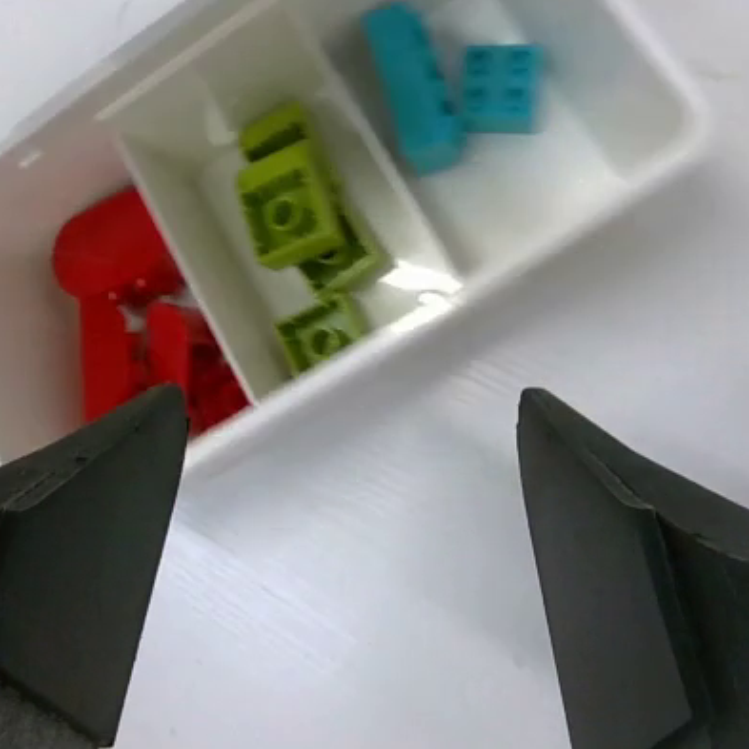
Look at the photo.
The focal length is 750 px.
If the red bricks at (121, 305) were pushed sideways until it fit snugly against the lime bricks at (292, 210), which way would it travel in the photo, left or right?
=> right
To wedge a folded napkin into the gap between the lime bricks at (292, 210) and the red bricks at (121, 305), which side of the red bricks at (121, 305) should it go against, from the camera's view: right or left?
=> right
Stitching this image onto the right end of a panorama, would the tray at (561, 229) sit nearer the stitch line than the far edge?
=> no
